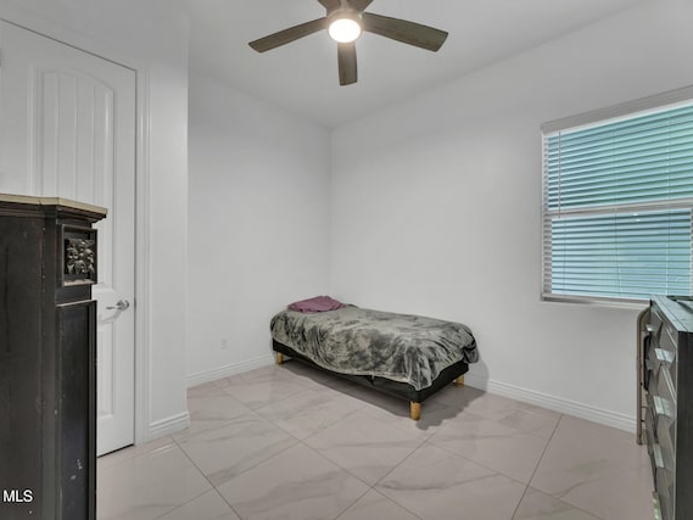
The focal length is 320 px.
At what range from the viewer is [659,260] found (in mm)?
2209

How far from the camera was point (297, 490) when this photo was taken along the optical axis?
1.64m

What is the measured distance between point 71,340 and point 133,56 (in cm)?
205

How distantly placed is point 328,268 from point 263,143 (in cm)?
172

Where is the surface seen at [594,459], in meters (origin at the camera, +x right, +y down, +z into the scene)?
(1.46, 1.18, 1.93)

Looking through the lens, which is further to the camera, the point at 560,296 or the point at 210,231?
the point at 210,231

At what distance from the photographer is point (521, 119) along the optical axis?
2.71 m

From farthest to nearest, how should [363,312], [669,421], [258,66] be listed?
[363,312] → [258,66] → [669,421]

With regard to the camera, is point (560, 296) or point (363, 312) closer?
point (560, 296)

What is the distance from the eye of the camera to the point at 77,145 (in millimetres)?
1783

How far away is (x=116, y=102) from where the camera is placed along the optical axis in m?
1.93

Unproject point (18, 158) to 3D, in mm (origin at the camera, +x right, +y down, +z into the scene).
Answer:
(-1699, -524, 1601)

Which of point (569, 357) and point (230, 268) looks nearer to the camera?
point (569, 357)

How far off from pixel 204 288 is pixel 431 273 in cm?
225

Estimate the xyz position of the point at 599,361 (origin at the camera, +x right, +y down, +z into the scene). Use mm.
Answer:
(1831, 732, 2365)

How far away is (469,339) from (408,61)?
250 cm

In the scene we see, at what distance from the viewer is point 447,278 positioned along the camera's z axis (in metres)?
3.16

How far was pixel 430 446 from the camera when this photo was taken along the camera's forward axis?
205 cm

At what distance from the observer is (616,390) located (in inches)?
90.4

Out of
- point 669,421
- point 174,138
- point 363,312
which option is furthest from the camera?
point 363,312

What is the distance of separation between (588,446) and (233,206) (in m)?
3.39

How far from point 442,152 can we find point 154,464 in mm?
3341

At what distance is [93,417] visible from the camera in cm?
86
